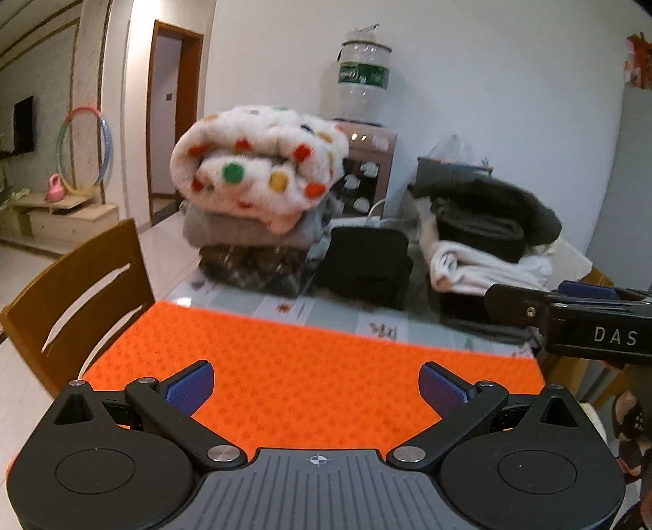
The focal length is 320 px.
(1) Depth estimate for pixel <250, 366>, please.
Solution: 476mm.
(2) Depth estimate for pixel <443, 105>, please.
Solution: 1040mm.
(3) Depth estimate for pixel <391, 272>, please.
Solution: 602mm.
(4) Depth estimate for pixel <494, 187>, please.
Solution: 545mm.
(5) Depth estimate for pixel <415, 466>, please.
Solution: 55mm.
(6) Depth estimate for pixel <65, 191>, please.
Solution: 2262mm.
